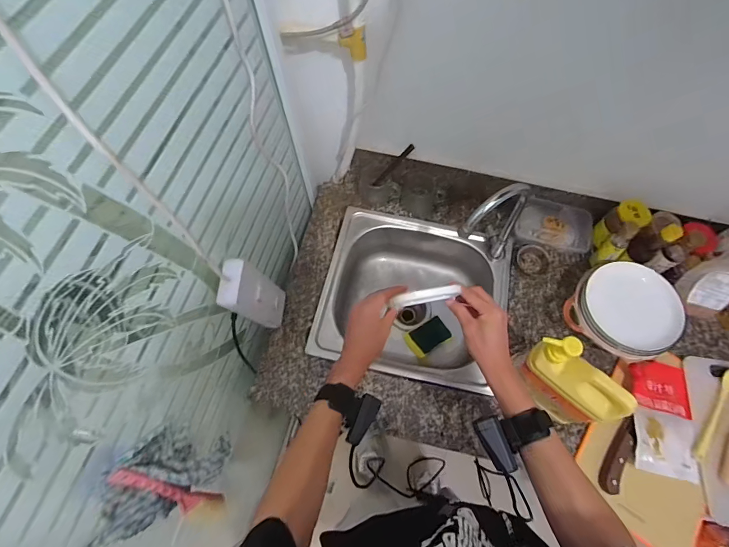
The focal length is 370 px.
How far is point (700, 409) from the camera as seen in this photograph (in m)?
0.711

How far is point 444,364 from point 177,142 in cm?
68.8

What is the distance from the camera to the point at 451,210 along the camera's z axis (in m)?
0.883

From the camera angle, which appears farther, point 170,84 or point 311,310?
point 311,310

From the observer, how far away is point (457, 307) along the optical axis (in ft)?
1.803

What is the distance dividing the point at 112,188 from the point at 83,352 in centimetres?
16.5

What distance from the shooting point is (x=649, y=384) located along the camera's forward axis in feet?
2.344

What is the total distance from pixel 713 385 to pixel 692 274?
23.2 cm

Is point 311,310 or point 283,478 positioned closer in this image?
point 283,478

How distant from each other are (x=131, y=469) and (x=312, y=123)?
0.763 m

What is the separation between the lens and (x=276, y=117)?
0.656m

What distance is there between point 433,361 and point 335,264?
0.323 metres

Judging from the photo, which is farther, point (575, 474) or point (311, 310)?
point (311, 310)

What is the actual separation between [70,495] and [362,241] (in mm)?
671

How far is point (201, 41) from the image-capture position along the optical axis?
43.7 centimetres

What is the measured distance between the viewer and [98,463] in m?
0.442

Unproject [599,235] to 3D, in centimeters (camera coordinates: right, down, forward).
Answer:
(52.6, -8.6, 79.0)

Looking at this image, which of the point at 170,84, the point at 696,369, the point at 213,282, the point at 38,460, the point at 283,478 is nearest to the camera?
the point at 38,460

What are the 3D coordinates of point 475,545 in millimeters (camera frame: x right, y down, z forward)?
(112, 272, 373)

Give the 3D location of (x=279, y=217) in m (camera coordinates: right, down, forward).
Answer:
(-0.166, -0.112, 0.739)

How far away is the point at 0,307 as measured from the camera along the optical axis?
0.967 ft

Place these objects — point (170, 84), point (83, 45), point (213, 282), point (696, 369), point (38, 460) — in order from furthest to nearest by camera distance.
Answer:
point (696, 369) → point (213, 282) → point (170, 84) → point (38, 460) → point (83, 45)

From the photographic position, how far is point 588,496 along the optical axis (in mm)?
421
